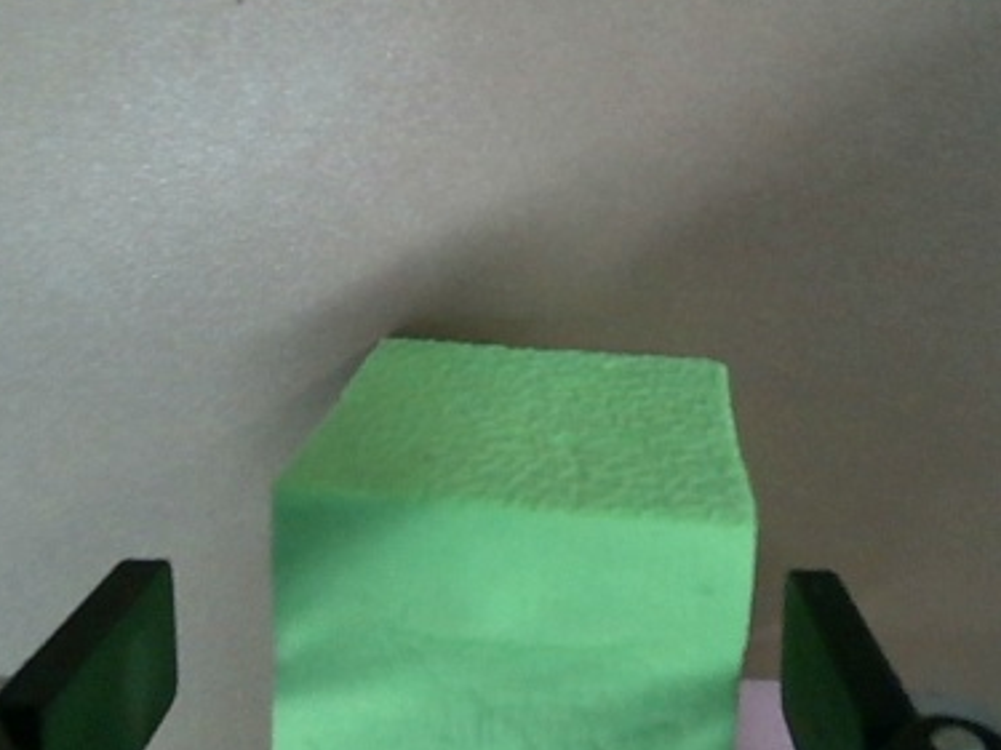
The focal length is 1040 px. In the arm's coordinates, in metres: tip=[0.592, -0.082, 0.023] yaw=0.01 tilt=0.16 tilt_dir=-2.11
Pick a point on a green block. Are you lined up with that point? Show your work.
Green block: pixel (516, 529)
Going straight down, the gripper lands at: (480, 624)
Error right in the picture ≈ 0.010 m
Error up in the picture ≈ 0.033 m
Picture right, in the arm's axes = (cos(yaw), sin(yaw)) = (cos(0.01), sin(0.01)) = (1.000, 0.010)
Picture up, in the arm's axes = (-sin(yaw), cos(yaw)) = (-0.010, 1.000)
Move = error right × picture right + error up × picture up = 0.010 × (1.000, 0.010) + 0.033 × (-0.010, 1.000) = (0.010, 0.033) m
New position = tip + move = (0.592, -0.082) + (0.010, 0.033) = (0.602, -0.049) m
Length of the move = √(0.010² + 0.033²) = 0.034 m
Lined up (within 0.02 m)? 0.034 ≥ 0.02, so no
